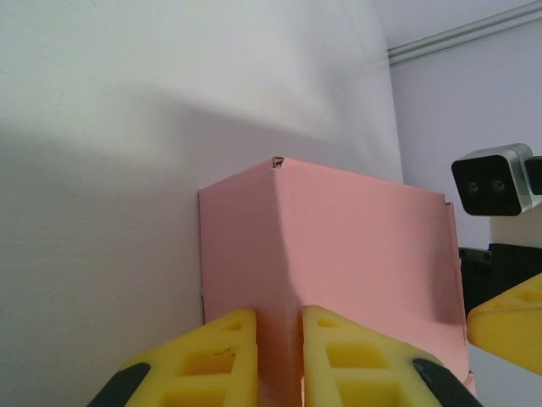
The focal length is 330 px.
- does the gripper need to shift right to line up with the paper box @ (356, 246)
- yes
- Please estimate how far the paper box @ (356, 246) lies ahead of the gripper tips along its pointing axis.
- 1.4 inches
